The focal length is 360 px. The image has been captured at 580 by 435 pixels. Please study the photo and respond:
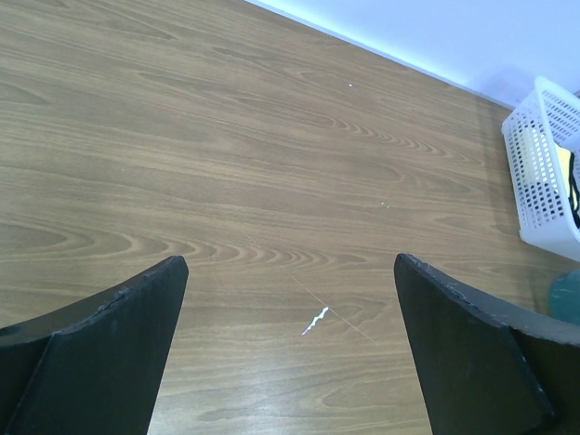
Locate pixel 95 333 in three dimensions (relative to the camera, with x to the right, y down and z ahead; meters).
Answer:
(-0.044, 0.026, 0.082)

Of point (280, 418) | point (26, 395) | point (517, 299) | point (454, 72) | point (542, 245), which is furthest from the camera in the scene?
point (454, 72)

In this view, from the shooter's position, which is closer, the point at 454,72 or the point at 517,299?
the point at 517,299

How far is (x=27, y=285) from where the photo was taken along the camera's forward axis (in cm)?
31.7

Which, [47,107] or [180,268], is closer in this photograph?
[180,268]

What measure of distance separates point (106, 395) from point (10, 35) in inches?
17.92

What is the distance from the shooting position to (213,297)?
1.255 ft

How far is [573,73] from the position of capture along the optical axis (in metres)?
0.744

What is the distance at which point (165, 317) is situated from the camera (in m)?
0.127

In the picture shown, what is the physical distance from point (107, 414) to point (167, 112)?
40.0 cm

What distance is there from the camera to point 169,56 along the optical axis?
46.2 centimetres

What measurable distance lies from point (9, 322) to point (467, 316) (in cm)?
35.8

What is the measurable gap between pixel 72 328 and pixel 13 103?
39.4cm

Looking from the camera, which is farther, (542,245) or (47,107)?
(542,245)

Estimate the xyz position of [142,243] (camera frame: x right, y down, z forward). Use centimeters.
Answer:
(-15.0, 2.6, 37.0)

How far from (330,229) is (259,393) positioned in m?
0.214

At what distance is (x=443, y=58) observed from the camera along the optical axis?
69.8cm

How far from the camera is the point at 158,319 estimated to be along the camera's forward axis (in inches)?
4.73

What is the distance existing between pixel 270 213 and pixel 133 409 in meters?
0.350

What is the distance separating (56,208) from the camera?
347mm

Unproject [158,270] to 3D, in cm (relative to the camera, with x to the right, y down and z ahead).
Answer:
(-4.4, 1.8, 12.2)

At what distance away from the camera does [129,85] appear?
42.4 cm

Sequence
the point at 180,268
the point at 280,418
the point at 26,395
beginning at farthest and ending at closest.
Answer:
the point at 280,418 > the point at 180,268 > the point at 26,395
